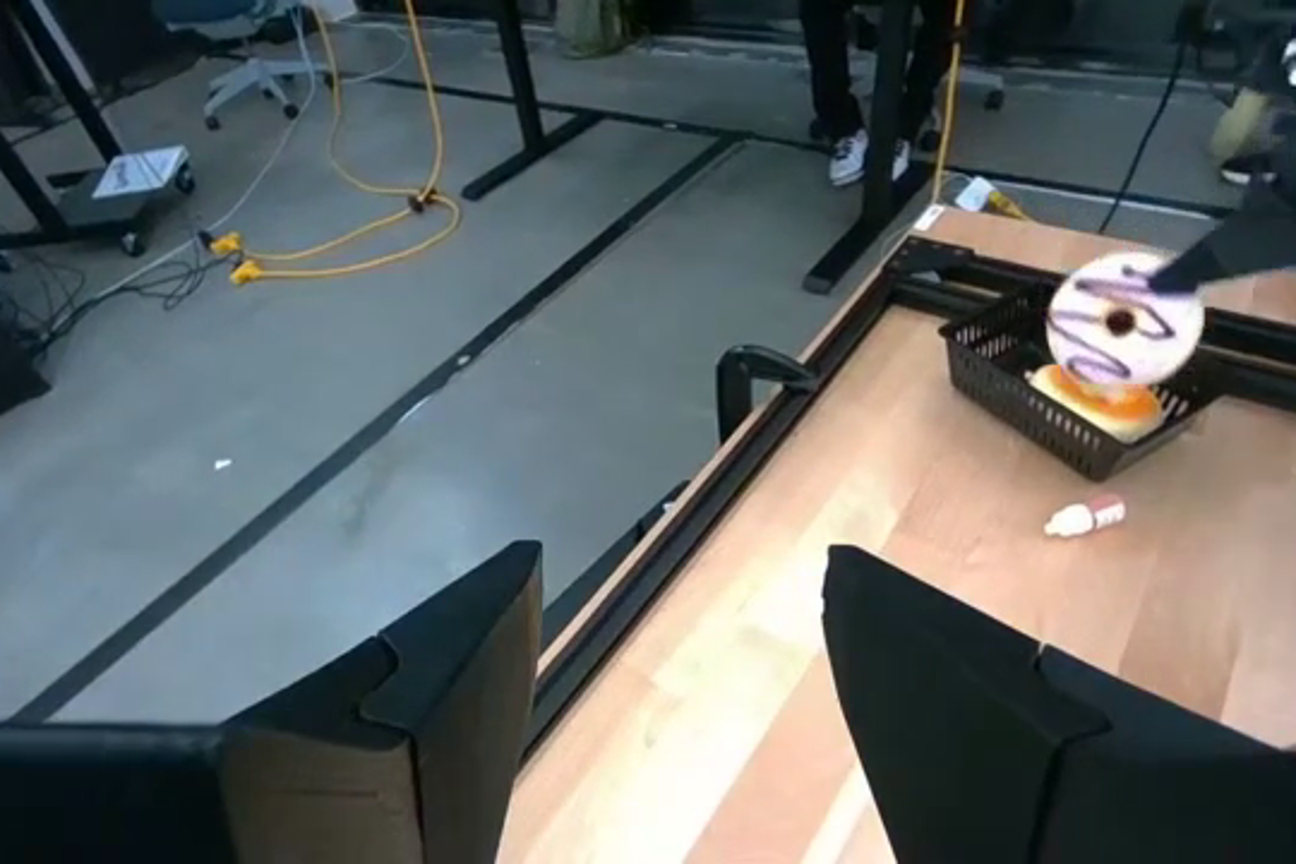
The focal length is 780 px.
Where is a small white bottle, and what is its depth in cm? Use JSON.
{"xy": [1088, 517], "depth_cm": 48.8}
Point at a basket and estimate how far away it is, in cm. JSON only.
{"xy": [997, 339], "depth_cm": 59.2}
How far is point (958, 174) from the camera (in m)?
2.481
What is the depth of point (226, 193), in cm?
320.2
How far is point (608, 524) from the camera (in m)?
1.659
